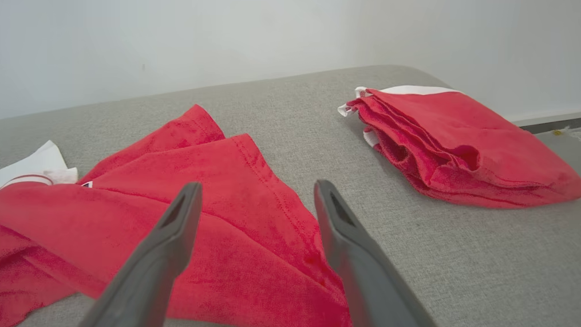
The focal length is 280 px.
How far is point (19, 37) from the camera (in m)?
0.48
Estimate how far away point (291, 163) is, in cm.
26.7
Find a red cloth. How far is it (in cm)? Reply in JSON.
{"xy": [471, 161], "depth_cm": 19.4}
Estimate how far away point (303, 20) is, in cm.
52.9
